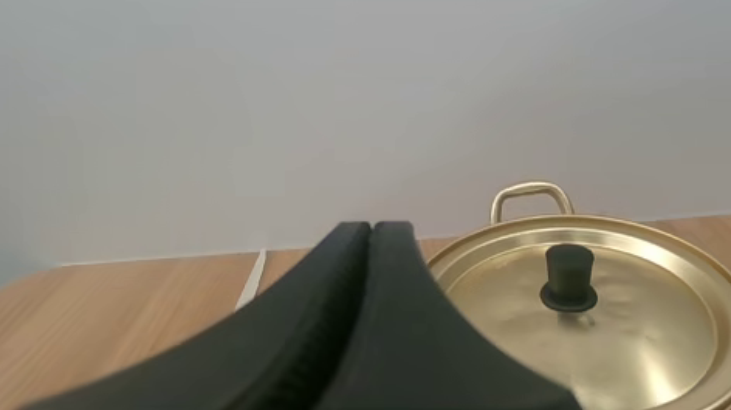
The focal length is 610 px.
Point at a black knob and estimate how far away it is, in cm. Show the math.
Position in the image: (566, 293)
Edge pixels: (569, 245), (569, 311)
Size in the image = 311 − 245 = 66 px
Real size ≈ 3.1 cm
Depth = focal length × real size ÷ size in the image = 610 × 3.1 ÷ 66 = 28.7 cm
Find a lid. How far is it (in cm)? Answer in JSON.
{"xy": [604, 304], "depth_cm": 29.1}
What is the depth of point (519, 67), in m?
0.470
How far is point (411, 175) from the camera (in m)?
0.499
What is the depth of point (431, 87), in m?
0.473
